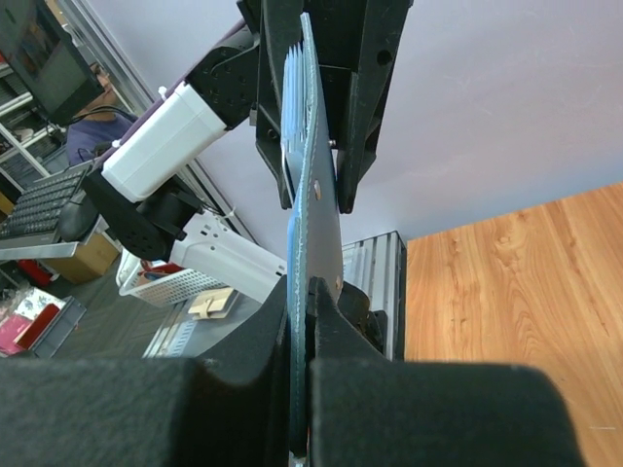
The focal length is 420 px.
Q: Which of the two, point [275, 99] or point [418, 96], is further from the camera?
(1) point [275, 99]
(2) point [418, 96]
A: 2
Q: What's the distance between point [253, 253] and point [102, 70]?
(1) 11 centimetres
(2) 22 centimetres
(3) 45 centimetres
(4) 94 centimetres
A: 3
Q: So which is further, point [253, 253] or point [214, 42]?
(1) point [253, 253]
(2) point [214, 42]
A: 2
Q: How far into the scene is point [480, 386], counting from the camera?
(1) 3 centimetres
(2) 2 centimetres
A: 1
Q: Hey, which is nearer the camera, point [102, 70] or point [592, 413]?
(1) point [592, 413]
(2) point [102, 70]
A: 1
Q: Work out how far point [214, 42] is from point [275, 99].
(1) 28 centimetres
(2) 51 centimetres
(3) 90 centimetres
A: 2
